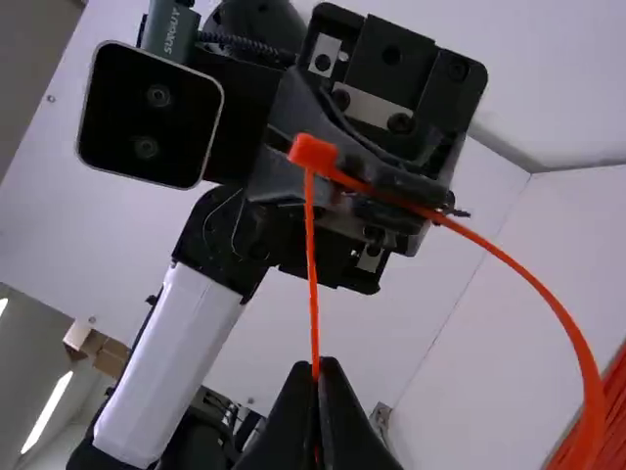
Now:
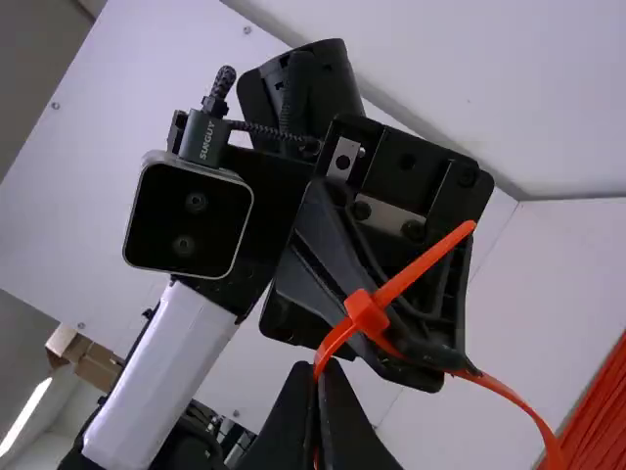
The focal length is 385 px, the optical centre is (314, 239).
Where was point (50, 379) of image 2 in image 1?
[71, 373]
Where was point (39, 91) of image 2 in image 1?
[37, 87]
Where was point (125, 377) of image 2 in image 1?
[126, 372]
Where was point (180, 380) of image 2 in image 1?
[182, 373]
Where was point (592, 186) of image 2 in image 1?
[609, 153]
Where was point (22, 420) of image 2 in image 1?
[47, 413]
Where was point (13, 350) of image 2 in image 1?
[33, 346]
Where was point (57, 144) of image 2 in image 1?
[54, 138]
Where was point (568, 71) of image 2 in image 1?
[584, 28]
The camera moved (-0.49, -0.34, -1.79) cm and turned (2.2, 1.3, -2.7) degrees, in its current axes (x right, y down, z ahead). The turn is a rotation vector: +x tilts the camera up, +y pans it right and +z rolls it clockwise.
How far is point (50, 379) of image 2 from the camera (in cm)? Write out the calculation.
Same point in image 1: (71, 373)
Lens distortion: small
Without the rotation = (71, 373) rotated by (-2.2, -1.3, 2.7) degrees = (48, 380)
Parallax in x = 48 - 50 = -2 px, too small to triangulate
Depth: about 369.5 cm
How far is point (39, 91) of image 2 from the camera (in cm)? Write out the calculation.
Same point in image 1: (37, 87)
Lens distortion: small
Without the rotation = (37, 87) rotated by (-2.2, -1.3, 2.7) degrees = (35, 88)
Parallax in x = 35 - 39 = -4 px, too small to triangulate
Depth: about 188.1 cm
